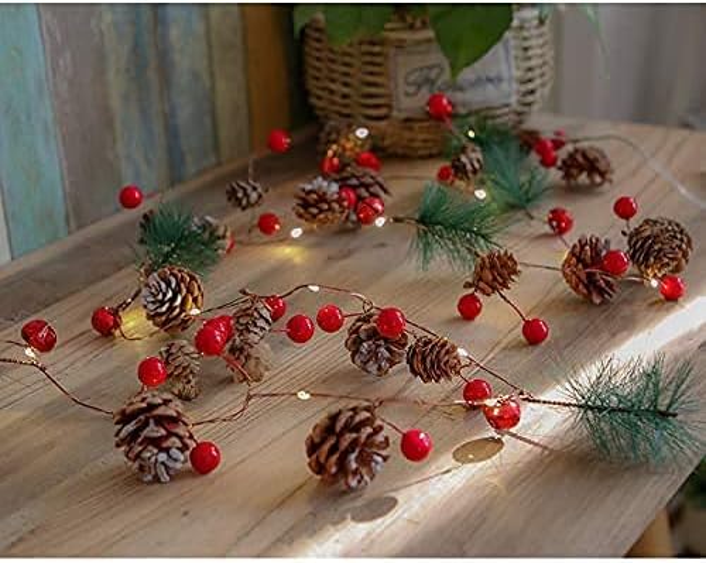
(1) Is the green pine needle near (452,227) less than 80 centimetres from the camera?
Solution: No.
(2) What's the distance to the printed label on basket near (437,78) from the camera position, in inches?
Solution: The depth is 50.3 inches.
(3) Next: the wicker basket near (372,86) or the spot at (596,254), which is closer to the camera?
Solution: That's the spot at (596,254).
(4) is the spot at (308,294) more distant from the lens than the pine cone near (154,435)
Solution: Yes.
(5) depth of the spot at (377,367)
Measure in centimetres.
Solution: Depth: 101.8 centimetres.
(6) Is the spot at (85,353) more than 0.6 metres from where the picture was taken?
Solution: Yes.
